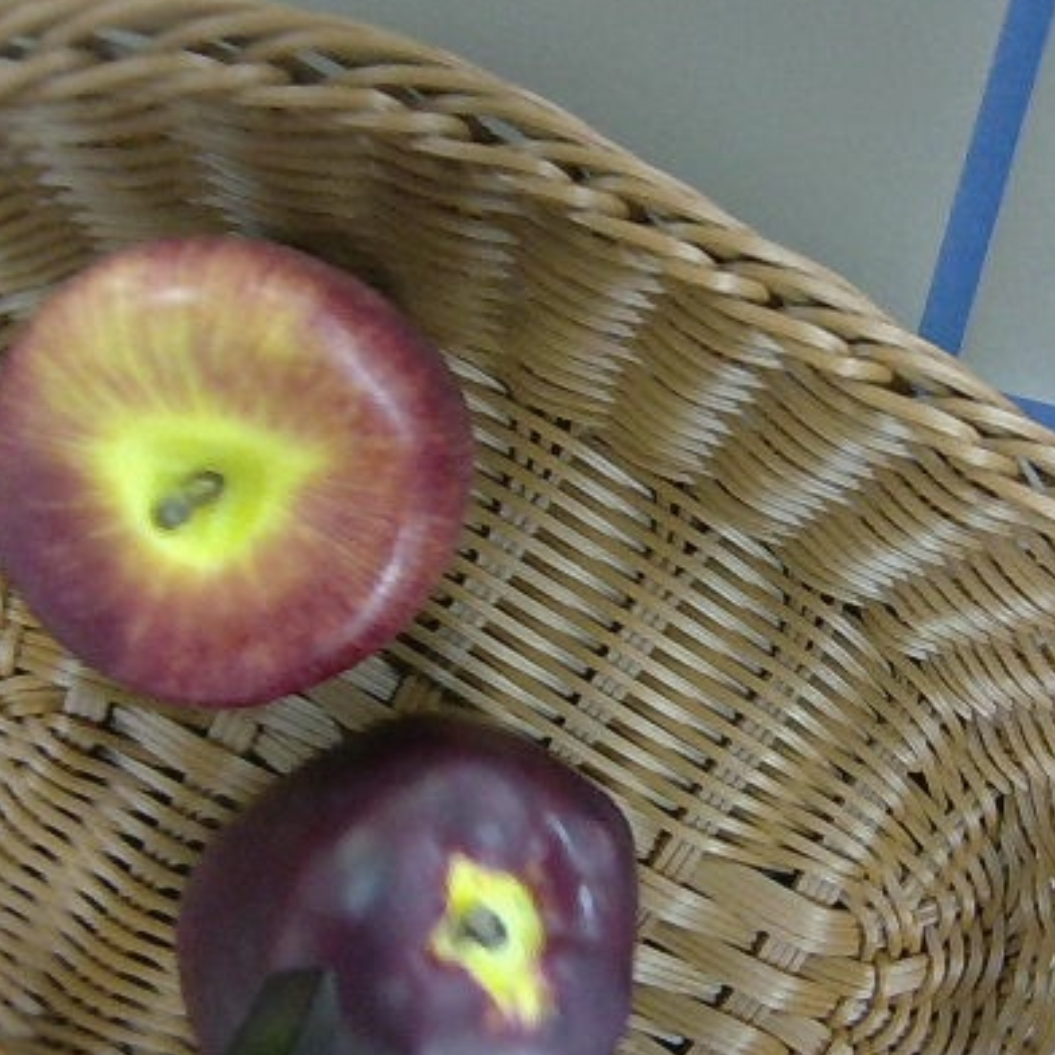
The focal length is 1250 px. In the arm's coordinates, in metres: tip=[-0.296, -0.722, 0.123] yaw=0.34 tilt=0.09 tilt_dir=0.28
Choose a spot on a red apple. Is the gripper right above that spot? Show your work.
Red apple: pixel (224, 453)
Going straight down, the gripper lands at: (627, 756)
Error right in the image ~ -0.065 m
Error up in the image ~ 0.069 m
Image right, in the arm's axes = (cos(yaw), sin(yaw)) = (cos(0.34), sin(0.34)) = (0.943, 0.333)
Image up, in the arm's axes = (-sin(yaw), cos(yaw)) = (-0.333, 0.943)
Move = error right * image right + error up * image up = -0.065 * (0.943, 0.333) + 0.069 * (-0.333, 0.943) = (-0.084, 0.043) m
New position = tip + move = (-0.296, -0.722) + (-0.084, 0.043) = (-0.380, -0.679) m
Length of the move = sqrt((-0.084)**2 + 0.043**2) = 0.094 m
Lined up (within 0.02 m)? 0.094 >= 0.02, so no
